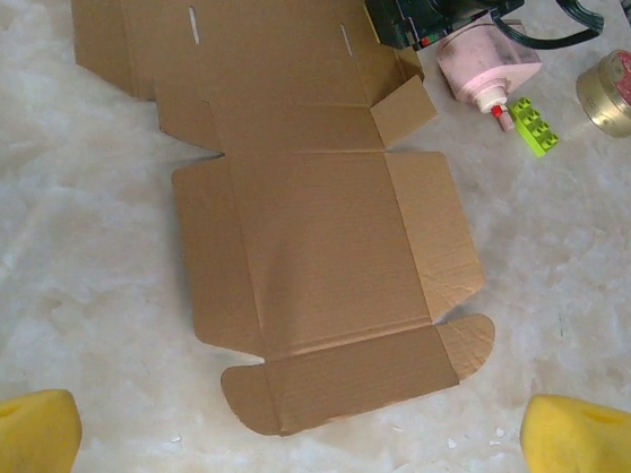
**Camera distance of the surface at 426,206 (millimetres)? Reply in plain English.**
The surface at 426,206 has a depth from the camera of 397mm.

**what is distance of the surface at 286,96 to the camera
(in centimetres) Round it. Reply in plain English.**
The surface at 286,96 appears at a camera distance of 38cm.

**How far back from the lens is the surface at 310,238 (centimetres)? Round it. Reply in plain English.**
From the lens, the surface at 310,238 is about 34cm away.

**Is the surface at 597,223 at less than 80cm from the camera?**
yes

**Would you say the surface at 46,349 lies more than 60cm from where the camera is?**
no

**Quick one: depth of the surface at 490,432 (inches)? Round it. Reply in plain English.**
The camera is separated from the surface at 490,432 by 13in.

